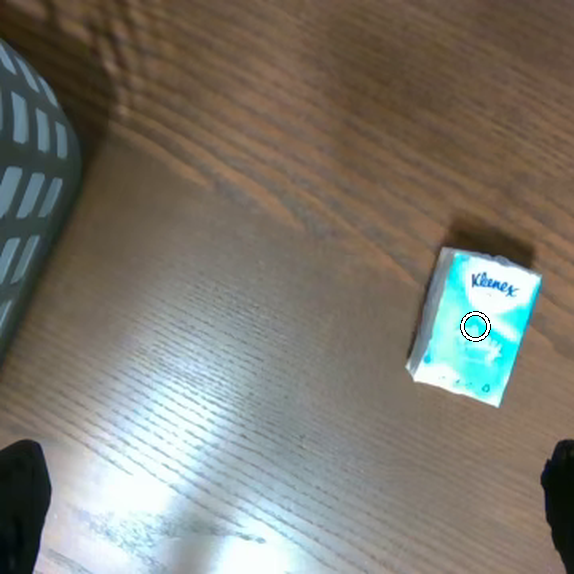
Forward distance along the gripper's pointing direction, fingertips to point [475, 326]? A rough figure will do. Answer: About 17 cm.
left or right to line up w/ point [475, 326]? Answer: Right.
